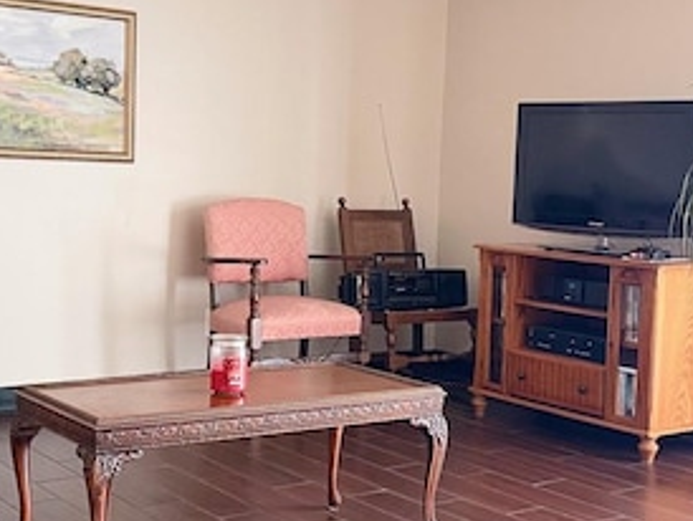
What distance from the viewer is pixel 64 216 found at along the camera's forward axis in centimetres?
522

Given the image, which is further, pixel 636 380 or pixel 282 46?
pixel 282 46

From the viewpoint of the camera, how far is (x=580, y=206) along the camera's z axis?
520cm

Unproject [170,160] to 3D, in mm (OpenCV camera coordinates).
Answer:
(-789, -448, 5503)

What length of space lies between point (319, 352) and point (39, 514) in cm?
221

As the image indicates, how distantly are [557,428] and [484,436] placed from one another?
39 centimetres

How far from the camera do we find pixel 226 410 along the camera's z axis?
296 centimetres

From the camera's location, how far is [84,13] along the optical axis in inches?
204

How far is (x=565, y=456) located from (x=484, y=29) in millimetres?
2448

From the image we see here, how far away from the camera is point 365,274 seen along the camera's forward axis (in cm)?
556

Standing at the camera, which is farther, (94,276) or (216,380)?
(94,276)

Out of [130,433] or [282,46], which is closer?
[130,433]

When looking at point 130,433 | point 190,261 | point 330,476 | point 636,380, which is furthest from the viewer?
point 190,261

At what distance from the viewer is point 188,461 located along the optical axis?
4.41 m

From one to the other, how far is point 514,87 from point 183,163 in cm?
166

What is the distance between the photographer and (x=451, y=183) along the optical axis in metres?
6.32

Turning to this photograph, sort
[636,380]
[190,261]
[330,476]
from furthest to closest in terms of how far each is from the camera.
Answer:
[190,261] → [636,380] → [330,476]

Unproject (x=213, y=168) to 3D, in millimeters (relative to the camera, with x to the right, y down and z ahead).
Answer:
(-611, -425, 5635)

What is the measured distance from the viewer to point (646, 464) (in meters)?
4.51

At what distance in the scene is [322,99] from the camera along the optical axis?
5.96 meters

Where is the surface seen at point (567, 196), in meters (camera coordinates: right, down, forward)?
(0.97, -0.28, 5.26)

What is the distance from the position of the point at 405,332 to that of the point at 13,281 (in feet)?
6.75

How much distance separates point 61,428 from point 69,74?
8.48 ft
